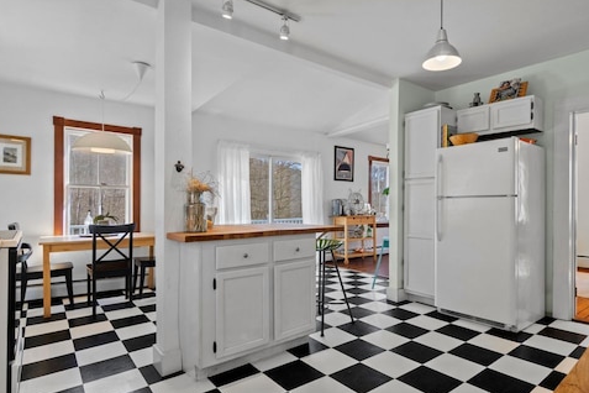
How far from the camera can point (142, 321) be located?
10.8 ft

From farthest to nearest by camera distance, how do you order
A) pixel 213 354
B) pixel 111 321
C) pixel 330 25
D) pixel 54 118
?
pixel 54 118, pixel 111 321, pixel 330 25, pixel 213 354

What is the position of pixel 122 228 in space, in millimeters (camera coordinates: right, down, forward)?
(-1735, 328, 3765)

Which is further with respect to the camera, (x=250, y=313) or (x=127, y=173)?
(x=127, y=173)

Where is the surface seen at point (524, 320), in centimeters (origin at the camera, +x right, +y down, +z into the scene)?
(197, 107, 286)

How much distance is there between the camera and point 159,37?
7.94ft

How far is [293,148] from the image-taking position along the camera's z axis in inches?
248

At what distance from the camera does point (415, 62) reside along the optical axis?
11.2 ft

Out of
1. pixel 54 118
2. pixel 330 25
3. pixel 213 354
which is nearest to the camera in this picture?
pixel 213 354

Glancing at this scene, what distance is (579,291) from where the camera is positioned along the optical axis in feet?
13.2

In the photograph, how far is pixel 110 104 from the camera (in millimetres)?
4676

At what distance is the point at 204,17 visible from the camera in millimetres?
2636

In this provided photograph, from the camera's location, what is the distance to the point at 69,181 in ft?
14.7

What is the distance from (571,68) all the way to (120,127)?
5.02m

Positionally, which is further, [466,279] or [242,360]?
[466,279]

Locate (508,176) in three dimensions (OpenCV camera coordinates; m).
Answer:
(1.77, -0.17, 2.81)

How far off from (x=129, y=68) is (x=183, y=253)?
88.5 inches

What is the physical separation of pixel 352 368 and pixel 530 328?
5.86ft

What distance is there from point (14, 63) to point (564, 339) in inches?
212

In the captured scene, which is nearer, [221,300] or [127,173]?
[221,300]

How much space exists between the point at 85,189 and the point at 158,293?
2.86 metres

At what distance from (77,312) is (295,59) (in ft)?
10.5

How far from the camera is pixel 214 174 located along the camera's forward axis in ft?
18.0
